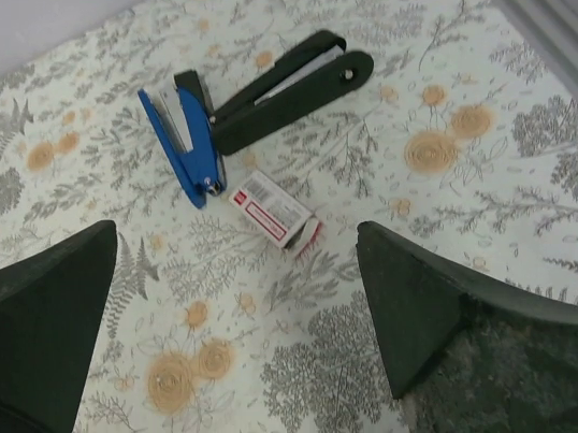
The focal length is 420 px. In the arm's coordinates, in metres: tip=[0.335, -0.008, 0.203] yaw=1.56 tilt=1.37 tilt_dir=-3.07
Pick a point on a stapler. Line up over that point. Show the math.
Stapler: pixel (316, 72)
Going straight down, the gripper lands at: (334, 319)
Error right in the picture ≈ 0.012 m, ignoring height (the point only appears left of the landing spot because of the viewpoint)
Error up in the picture ≈ 0.202 m
Picture right, in the arm's axes = (cos(yaw), sin(yaw)) = (cos(1.56), sin(1.56)) = (0.011, 1.000)
Picture up, in the arm's axes = (-sin(yaw), cos(yaw)) = (-1.000, 0.011)
Move = error right · picture right + error up · picture up = 0.012 · (0.011, 1.000) + 0.202 · (-1.000, 0.011) = (-0.202, 0.014) m
New position = tip + move = (0.335, -0.008) + (-0.202, 0.014) = (0.133, 0.006) m
Length of the move = √((-0.202)² + 0.014²) = 0.202 m
Already lined up (within 0.02 m)? 0.202 ≥ 0.02, so no
